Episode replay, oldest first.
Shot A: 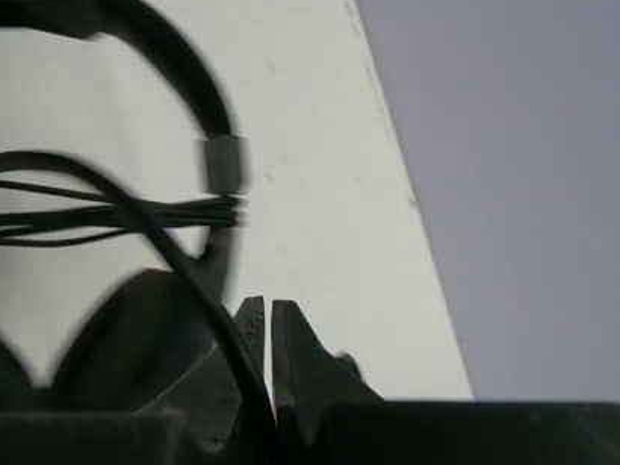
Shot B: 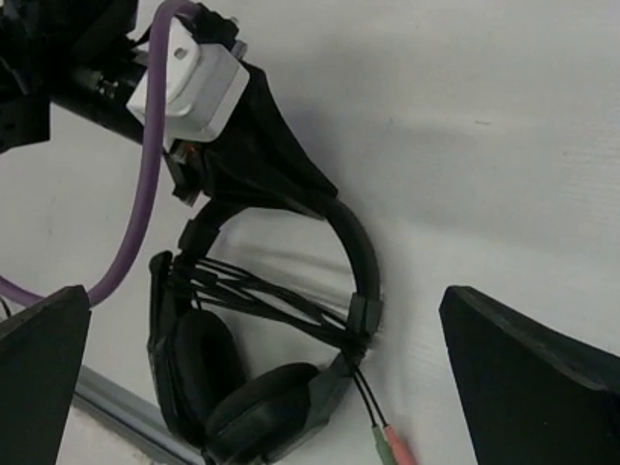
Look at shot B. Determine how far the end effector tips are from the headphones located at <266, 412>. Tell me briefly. The headphones located at <266, 412> is located 0.244 meters from the end effector's fingertips.
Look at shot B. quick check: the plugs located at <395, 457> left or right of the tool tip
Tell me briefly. To line up with the plugs located at <395, 457>, the gripper must shift right.
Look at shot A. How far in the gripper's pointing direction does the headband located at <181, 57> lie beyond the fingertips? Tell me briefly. The axial distance from the jaws to the headband located at <181, 57> is 0.116 meters.
